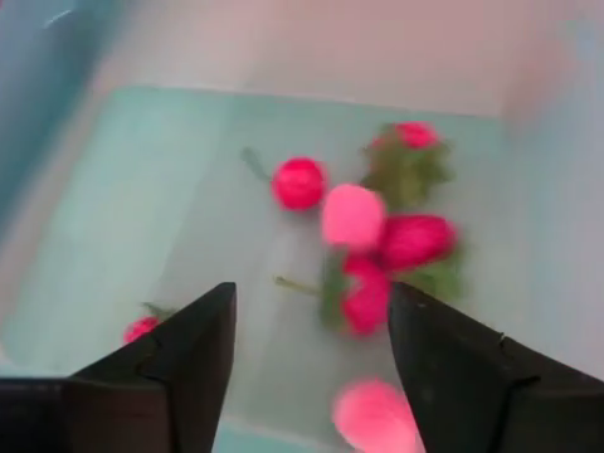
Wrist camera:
[request] From where this photo was taken, how far away is the tupperware at pixel (24, 189), in centimeters?
[reply] Looks like 21.9 cm.
[request] From where this photo was taken, how far away is pixel (588, 350), in centimeters?
[reply] Looks like 16.8 cm.
[request] From where this photo was taken, how far away is pixel (449, 193), in centimeters?
[reply] Looks like 19.9 cm.
[request] From where this photo was taken, how far away is pixel (583, 247), in centimeters?
[reply] Looks like 18.4 cm.
